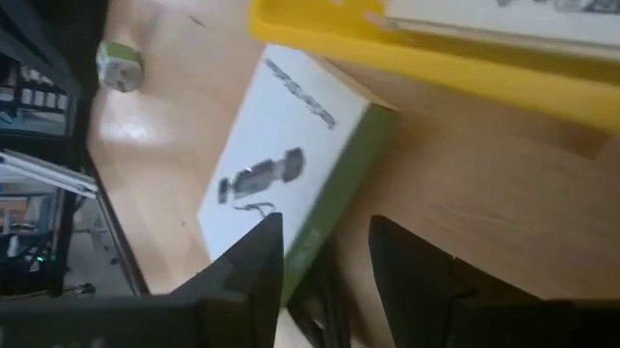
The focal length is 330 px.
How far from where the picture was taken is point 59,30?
0.630ft

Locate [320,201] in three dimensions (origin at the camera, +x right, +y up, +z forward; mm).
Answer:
(4, -10, 117)

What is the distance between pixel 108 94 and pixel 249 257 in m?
0.450

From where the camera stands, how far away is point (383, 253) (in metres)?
0.094

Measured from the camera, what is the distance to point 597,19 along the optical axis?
6.9 centimetres

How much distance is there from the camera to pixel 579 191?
0.085 m

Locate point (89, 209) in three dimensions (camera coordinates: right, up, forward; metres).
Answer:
(-0.310, -0.050, 0.466)

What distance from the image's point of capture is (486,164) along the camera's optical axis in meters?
0.101

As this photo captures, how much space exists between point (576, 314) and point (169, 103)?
294mm

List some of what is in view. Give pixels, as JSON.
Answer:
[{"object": "black cord", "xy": [324, 296]}]

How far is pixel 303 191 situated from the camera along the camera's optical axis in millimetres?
121

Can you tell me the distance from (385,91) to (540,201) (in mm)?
64

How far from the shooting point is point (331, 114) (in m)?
0.116

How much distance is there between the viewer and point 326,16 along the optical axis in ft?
0.334

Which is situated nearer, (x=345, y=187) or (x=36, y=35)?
(x=345, y=187)

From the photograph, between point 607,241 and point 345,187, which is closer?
point 607,241

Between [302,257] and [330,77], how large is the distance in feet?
0.224

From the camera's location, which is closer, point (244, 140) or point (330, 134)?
point (330, 134)
